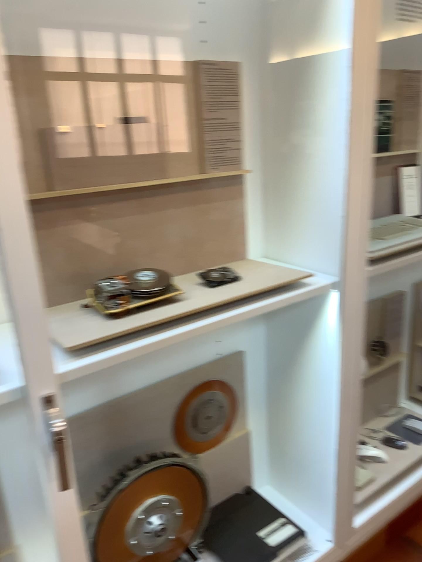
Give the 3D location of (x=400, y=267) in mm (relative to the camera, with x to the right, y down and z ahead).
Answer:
(645, -24, 1592)

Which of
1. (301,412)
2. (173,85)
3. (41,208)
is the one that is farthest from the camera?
(301,412)

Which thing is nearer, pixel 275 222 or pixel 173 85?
pixel 173 85

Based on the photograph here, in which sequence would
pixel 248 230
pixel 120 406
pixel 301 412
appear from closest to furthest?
pixel 120 406 → pixel 248 230 → pixel 301 412

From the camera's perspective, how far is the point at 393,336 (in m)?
2.09

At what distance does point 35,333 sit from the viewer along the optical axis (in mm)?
863

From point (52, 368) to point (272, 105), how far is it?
1.01 m

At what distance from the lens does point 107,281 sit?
43.9 inches

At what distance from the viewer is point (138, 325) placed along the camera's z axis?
3.48 ft

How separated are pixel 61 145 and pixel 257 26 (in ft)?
2.32

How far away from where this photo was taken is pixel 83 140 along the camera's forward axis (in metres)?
1.18

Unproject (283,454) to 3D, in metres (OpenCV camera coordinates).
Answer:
(0.28, 0.69, 1.80)

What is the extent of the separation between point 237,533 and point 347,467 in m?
0.44

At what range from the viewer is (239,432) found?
176cm

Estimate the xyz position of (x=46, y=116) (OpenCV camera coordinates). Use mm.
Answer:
(-395, -382, 1129)

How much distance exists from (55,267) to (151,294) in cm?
26

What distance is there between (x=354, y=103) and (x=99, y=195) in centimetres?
71

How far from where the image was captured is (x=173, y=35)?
1.27 m

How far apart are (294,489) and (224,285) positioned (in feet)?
3.14

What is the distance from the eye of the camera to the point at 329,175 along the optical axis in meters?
1.31

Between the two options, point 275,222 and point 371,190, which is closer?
point 275,222

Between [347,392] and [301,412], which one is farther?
[301,412]

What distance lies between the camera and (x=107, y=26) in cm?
117
